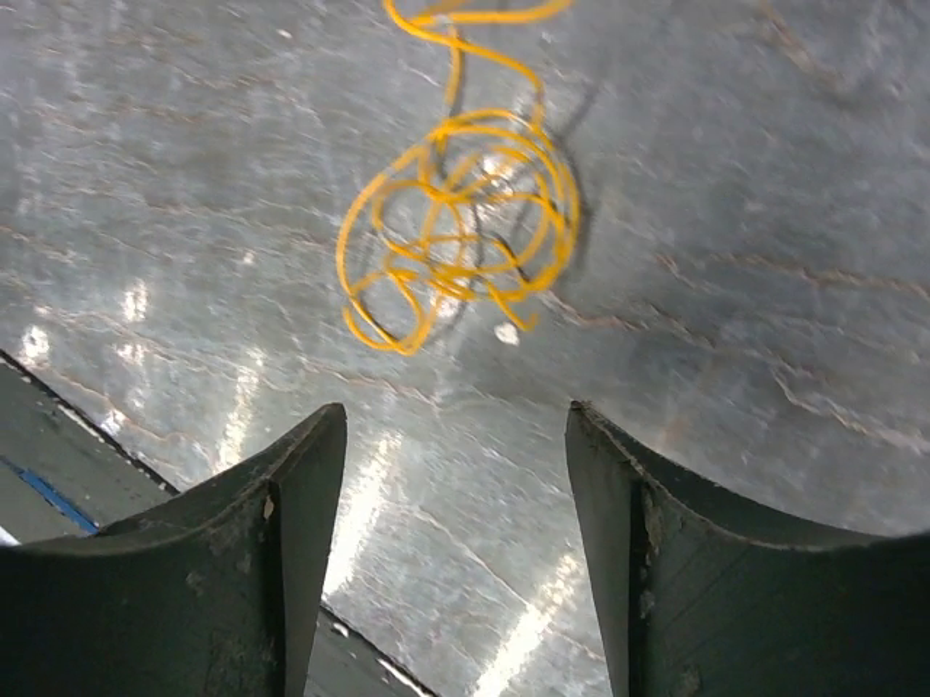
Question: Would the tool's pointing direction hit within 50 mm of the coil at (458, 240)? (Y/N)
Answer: Y

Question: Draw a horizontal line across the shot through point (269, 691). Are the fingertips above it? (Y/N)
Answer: Y

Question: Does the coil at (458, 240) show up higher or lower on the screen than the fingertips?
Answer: higher

